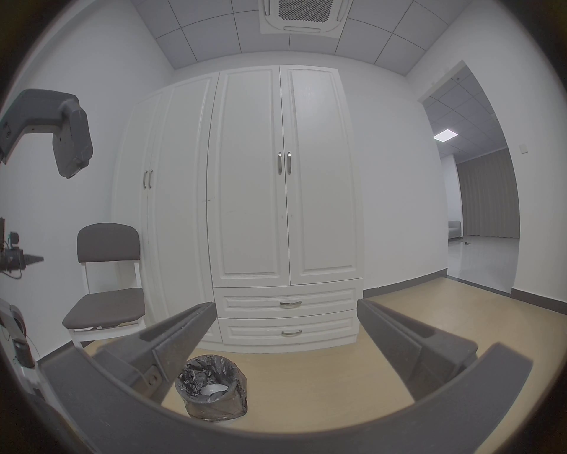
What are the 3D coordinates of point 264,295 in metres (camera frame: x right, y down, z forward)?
(-0.096, 0.340, 0.729)

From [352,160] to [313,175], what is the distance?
0.782 ft

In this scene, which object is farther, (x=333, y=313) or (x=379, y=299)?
(x=379, y=299)

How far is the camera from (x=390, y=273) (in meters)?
1.329

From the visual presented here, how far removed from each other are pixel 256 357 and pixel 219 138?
1.235 m

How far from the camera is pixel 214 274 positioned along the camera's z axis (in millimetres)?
718

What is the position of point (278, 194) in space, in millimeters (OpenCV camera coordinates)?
(-28, -156, 724)

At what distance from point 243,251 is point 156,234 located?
1.695ft

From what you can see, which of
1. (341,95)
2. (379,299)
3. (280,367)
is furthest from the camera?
(379,299)

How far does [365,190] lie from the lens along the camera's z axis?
4.206 ft

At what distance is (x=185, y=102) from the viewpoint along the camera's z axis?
0.687 meters

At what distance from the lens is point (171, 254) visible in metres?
0.706

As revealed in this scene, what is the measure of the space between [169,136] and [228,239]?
721mm

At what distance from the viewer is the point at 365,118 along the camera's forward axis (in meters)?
1.278

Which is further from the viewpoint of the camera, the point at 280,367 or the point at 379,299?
the point at 379,299

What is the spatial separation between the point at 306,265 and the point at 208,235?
1.661 ft

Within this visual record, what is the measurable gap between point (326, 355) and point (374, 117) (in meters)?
2.134

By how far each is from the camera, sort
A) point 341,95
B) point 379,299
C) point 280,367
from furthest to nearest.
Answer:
1. point 379,299
2. point 341,95
3. point 280,367

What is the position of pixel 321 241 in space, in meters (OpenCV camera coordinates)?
(0.184, 0.071, 0.736)

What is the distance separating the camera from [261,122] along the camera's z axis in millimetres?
711

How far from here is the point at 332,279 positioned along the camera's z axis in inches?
29.15

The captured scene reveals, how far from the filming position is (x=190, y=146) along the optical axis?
0.698 metres

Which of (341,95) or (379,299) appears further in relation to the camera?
(379,299)
